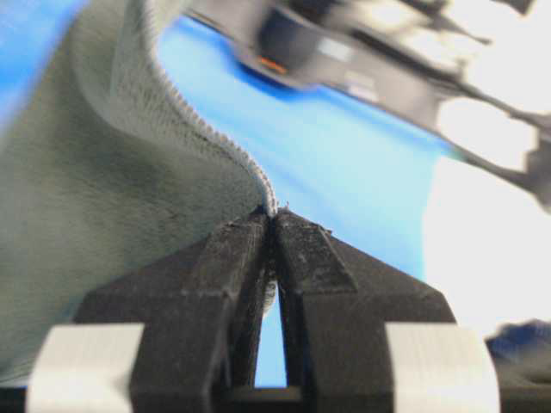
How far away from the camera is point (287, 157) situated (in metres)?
0.753

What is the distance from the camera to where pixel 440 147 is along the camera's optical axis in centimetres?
90.1

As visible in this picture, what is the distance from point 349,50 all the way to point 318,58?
0.138 m

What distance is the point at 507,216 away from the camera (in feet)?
2.886

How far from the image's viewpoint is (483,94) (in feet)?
3.303

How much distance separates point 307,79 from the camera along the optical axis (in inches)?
32.77

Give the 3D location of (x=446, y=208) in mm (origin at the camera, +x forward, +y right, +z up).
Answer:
(832, 274, -9)

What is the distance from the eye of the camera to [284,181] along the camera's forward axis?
72.8cm

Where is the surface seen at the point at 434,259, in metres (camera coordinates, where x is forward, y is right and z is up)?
(0.768, 0.237, -0.079)

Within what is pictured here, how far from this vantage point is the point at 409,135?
0.886 meters

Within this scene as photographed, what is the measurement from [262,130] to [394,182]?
21.6cm

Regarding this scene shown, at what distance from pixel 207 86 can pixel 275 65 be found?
0.117 m

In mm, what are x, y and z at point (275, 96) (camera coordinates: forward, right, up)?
(804, 15, 156)

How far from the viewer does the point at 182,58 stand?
0.757m

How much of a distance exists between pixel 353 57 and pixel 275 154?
0.290 meters

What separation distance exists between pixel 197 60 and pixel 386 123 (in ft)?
1.039

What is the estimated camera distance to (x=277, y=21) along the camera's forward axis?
77.2cm

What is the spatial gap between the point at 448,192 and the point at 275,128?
0.298 meters
